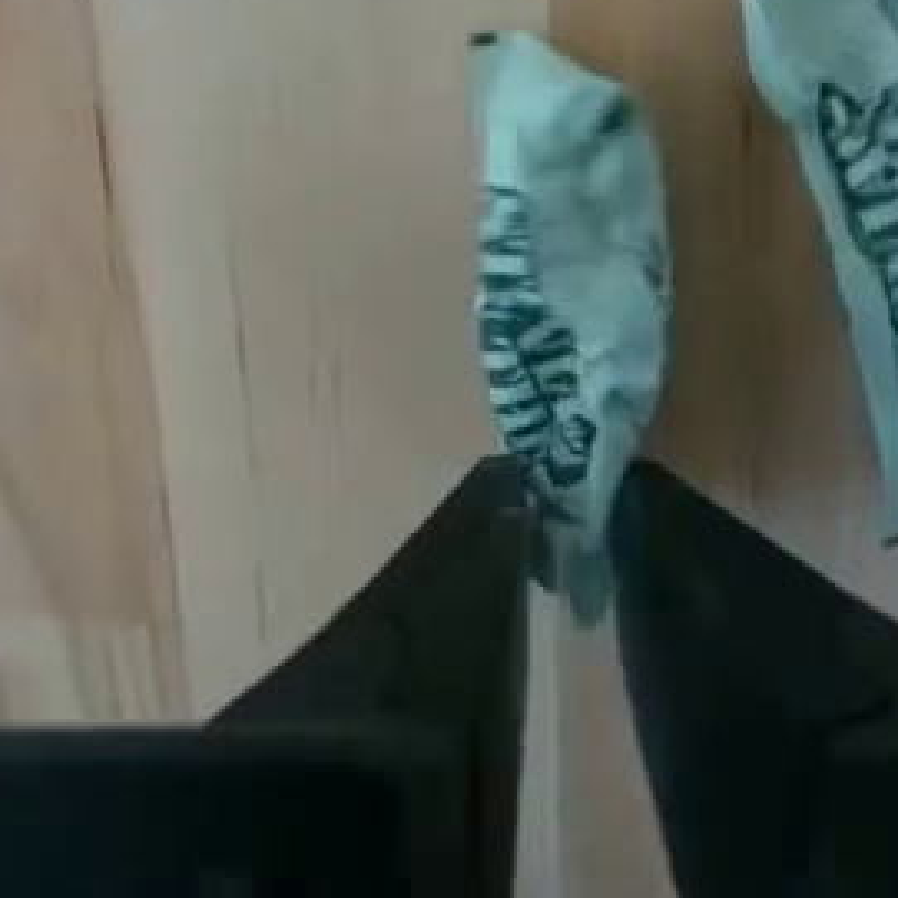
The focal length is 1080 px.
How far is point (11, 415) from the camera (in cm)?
12.3
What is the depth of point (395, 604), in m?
0.073
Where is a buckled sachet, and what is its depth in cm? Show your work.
Location: (561, 449)
Endpoints: (478, 329), (670, 323)
Apparent span = sqrt((670 - 478)^2 + (329 - 323)^2) = 192 px
Physical span ≈ 1.8 cm
Depth = focal length * physical span / apparent span = 1080 * 1.8 / 192 = 10.1 cm
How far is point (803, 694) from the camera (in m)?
0.062
